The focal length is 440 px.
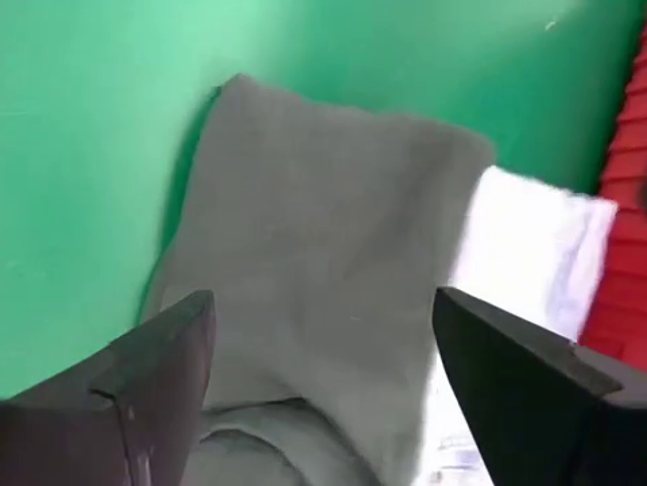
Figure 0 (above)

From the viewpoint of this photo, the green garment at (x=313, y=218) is 10.3in away.
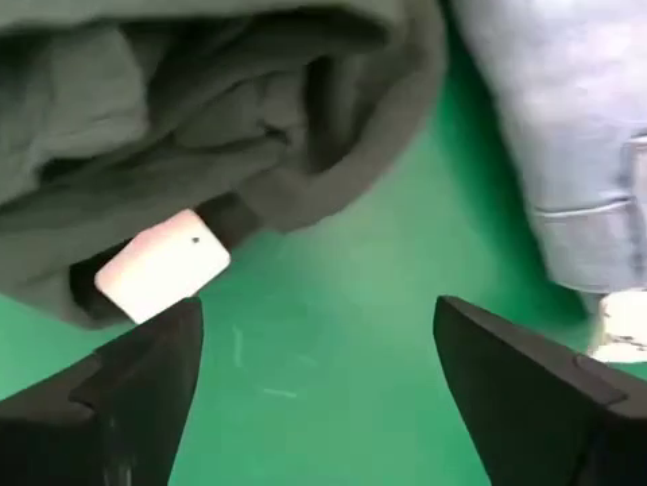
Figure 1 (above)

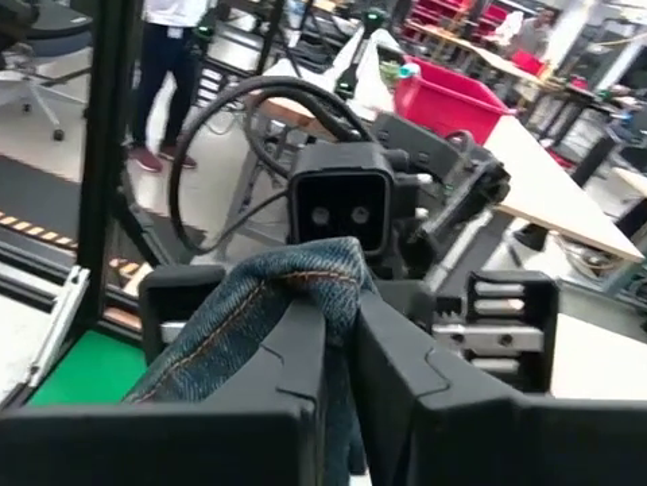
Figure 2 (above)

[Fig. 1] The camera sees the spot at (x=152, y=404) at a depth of 2.8in.
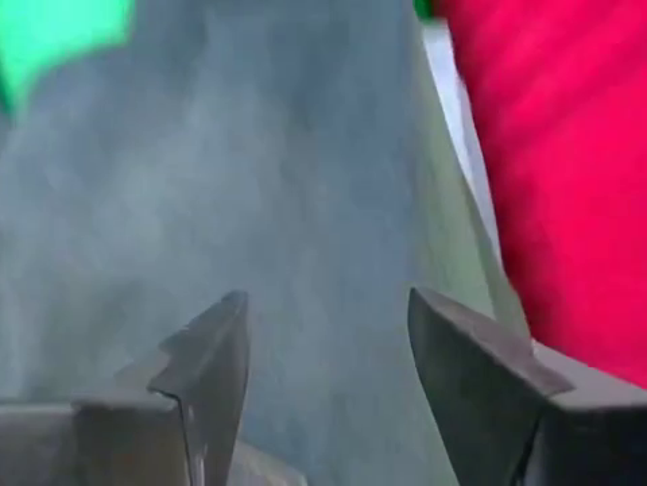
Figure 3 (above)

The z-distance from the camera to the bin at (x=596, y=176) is 9.4in.
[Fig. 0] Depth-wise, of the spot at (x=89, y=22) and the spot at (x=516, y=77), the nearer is the spot at (x=89, y=22).
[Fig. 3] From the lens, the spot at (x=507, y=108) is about 11.8in away.
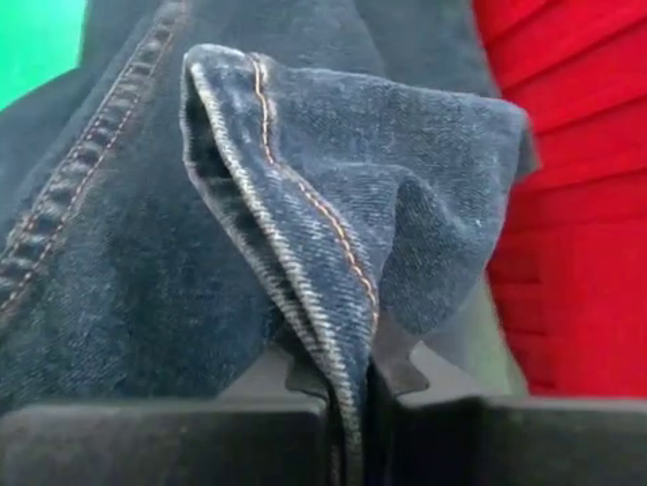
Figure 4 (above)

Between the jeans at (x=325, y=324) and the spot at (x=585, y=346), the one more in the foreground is the jeans at (x=325, y=324).
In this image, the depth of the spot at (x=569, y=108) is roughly 10.1in.
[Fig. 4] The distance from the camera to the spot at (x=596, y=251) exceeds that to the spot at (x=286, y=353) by 7.2in.
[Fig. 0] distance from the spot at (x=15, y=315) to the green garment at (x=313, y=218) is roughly 7.2in
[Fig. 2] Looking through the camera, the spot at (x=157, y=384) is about 4.3in away.
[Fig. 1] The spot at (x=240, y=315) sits 8.0in from the camera.
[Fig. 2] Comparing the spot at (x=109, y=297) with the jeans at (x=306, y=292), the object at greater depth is the spot at (x=109, y=297).
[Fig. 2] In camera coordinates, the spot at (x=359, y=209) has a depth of 8.6in.
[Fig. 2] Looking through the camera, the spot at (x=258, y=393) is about 2.4in away.
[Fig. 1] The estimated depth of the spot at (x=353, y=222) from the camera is 8.5in.
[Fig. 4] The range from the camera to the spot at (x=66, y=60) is 9.2in.
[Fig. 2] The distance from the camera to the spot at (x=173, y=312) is 8.0in.
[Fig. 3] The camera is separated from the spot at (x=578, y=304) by 10.1in.
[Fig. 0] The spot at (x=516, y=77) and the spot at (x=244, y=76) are 11.0in apart.
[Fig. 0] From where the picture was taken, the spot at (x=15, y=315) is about 9.4in away.
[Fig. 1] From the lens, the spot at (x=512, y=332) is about 3.4in away.
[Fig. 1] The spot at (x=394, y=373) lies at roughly 8.7in from the camera.
